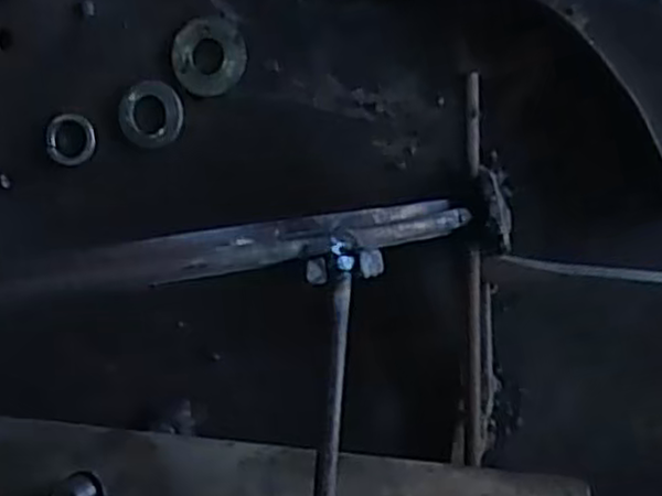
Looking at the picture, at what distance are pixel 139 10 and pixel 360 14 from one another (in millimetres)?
80

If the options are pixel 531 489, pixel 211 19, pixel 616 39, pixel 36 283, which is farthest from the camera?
pixel 36 283

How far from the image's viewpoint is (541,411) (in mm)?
267

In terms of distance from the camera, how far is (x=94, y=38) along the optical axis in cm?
29.0

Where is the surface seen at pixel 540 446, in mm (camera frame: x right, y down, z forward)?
(69, 65, 268)

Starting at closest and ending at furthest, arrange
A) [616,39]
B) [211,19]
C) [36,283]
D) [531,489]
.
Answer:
1. [531,489]
2. [616,39]
3. [211,19]
4. [36,283]

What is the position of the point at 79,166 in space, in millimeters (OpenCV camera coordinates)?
(-92, -30, 295)

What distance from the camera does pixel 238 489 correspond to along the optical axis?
0.23 metres

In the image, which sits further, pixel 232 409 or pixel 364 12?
pixel 232 409

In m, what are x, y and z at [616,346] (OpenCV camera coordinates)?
(0.091, 0.031, 0.260)

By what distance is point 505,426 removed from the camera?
269 mm

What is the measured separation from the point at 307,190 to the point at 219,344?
2.62 inches

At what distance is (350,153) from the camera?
0.27 metres

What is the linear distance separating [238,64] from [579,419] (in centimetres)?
16.4

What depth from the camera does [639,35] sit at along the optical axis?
24.8cm

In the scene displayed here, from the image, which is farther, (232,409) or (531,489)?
(232,409)

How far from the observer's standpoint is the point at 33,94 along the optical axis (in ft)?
0.99

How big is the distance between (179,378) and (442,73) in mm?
144

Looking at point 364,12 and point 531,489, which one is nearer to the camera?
point 531,489

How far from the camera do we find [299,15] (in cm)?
27.1

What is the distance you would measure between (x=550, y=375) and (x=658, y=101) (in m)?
0.09

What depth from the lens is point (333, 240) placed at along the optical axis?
18.9 centimetres
